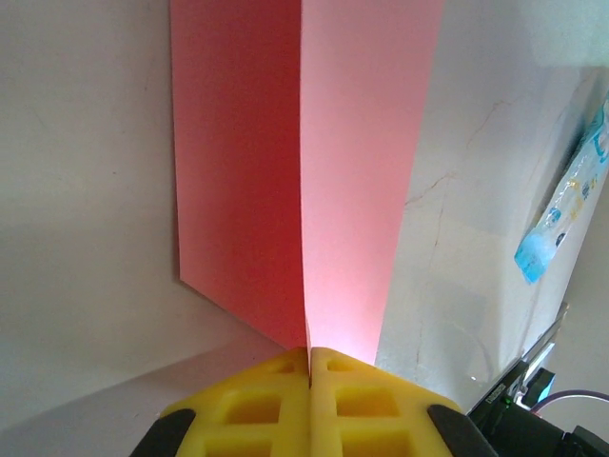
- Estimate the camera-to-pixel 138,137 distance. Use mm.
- 78 mm
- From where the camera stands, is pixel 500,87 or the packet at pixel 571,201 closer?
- pixel 500,87
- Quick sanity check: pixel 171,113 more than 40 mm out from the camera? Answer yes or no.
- yes
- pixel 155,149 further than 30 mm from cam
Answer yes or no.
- yes
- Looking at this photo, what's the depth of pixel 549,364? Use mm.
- 630 mm
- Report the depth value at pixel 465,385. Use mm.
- 312 mm
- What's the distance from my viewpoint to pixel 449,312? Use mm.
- 234 mm
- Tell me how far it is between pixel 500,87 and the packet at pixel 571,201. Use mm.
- 187 mm
